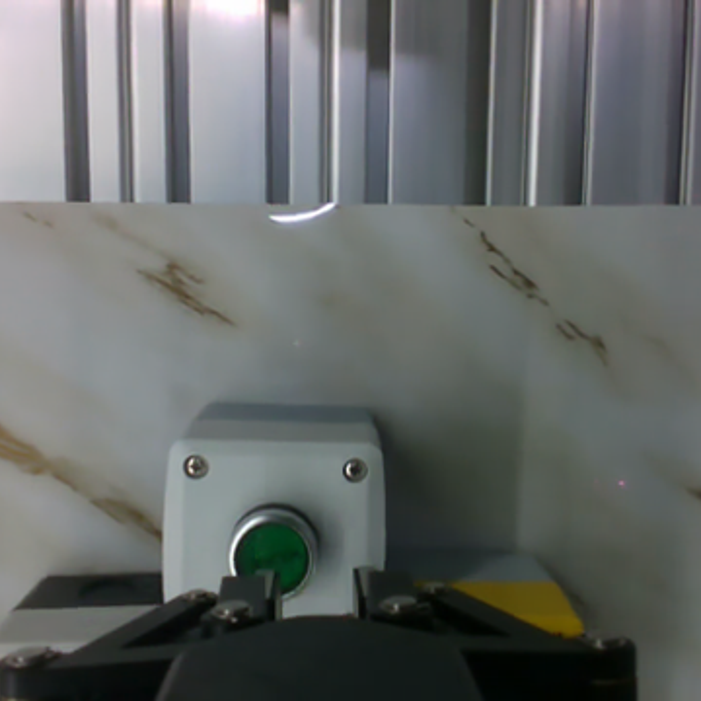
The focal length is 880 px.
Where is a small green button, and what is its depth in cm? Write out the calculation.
Pixel: (273, 548)
Edge pixels: (240, 541), (309, 568)
Size in pixels = √((309 - 240)² + (568 - 541)²) = 74 px
Physical size ≈ 2.3 cm
Distance from the camera = focal length × physical size / size in pixels = 880 × 2.3 / 74 = 27.4 cm
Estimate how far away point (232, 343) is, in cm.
36.2
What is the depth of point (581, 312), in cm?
36.2
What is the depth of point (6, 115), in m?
0.353
